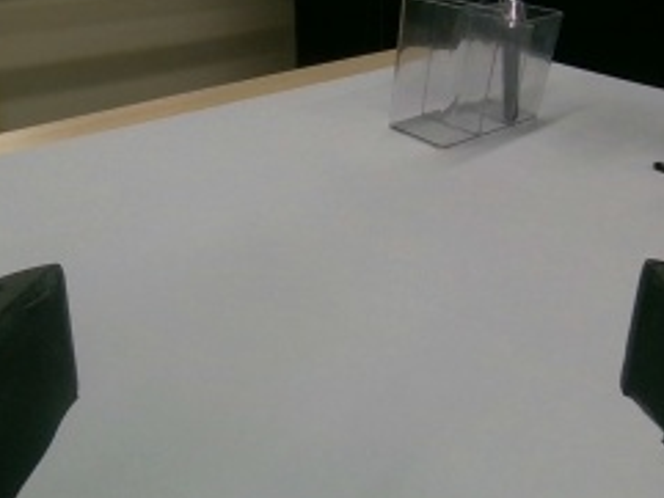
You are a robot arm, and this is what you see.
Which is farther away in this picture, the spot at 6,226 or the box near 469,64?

the box near 469,64

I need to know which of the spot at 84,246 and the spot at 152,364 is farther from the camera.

the spot at 84,246

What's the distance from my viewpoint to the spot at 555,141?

47.5 centimetres

